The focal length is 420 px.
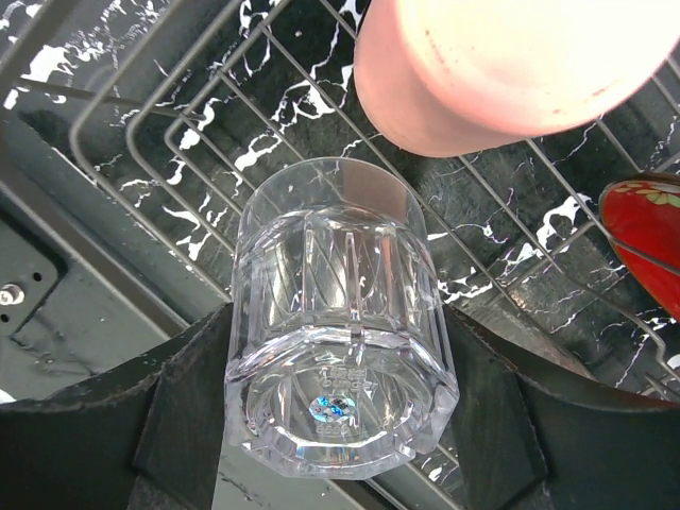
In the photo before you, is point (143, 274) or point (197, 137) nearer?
point (197, 137)

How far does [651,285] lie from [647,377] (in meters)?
0.081

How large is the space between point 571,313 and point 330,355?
0.215 m

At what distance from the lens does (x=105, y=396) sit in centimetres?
7.0

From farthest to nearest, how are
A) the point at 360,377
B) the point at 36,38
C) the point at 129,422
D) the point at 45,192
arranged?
the point at 45,192
the point at 36,38
the point at 360,377
the point at 129,422

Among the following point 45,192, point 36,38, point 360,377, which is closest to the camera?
point 360,377

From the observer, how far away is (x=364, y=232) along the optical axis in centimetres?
12.4

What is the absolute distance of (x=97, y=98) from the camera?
23.7cm

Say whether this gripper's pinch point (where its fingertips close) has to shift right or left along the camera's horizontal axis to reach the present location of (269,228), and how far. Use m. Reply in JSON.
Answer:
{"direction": "left", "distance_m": 0.022}

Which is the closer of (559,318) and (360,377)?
(360,377)

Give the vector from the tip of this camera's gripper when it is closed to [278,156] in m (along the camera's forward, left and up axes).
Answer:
(0.093, 0.036, 0.079)

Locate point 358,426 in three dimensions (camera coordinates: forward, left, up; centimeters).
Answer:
(11.7, -0.4, -4.7)

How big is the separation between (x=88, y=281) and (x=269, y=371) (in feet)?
0.726

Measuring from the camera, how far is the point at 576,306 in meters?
0.259

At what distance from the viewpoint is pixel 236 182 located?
0.247 metres

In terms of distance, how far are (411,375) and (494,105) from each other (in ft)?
0.221

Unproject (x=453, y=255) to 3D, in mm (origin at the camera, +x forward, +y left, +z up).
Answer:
(253, -66, 2)

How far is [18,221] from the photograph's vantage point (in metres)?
0.258

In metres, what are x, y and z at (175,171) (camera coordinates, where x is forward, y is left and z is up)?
(0.247, 0.100, 0.052)

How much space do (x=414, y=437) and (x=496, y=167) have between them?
0.172 metres

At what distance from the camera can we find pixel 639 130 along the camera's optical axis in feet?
0.753

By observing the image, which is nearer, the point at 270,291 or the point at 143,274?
the point at 270,291

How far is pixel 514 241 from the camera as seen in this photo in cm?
24.9

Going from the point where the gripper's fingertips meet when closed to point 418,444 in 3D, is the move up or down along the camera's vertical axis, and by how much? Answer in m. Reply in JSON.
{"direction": "down", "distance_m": 0.034}

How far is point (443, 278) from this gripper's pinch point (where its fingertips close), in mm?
126

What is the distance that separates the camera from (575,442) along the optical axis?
6.2 cm

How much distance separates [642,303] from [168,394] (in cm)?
28.0
